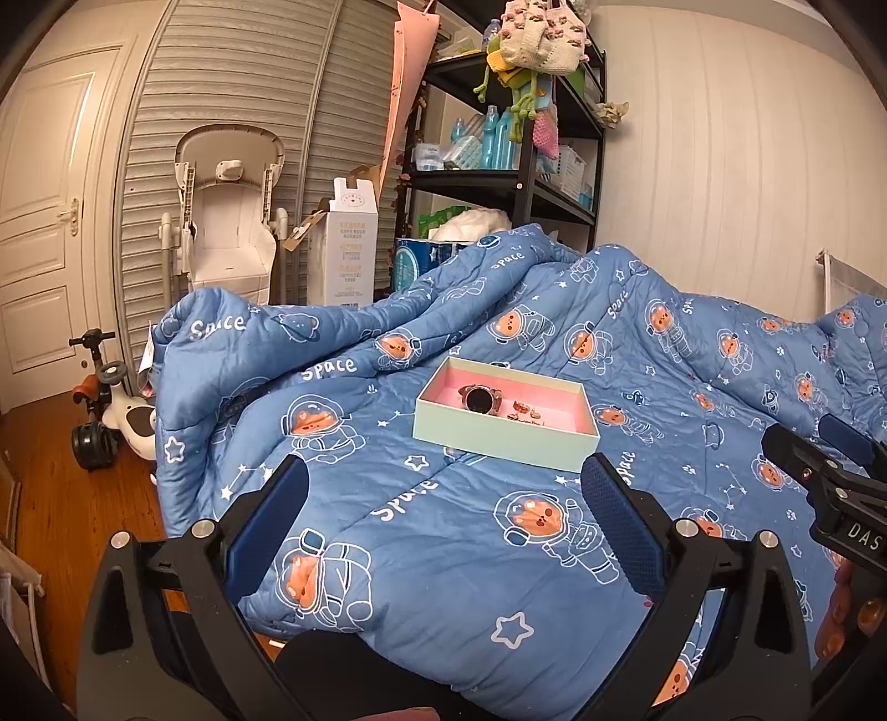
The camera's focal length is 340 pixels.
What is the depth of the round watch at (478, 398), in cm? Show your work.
True size ≈ 5.2 cm
Edge pixels: (460, 395), (500, 402)
Size in pixels = √((500 − 460)² + (402 − 395)²) = 41 px
Distance from the camera = focal length × true size / size in pixels = 340 × 5.2 / 41 = 43.1 cm
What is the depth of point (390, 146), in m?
0.805
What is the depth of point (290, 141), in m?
1.221
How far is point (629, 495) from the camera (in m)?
0.079
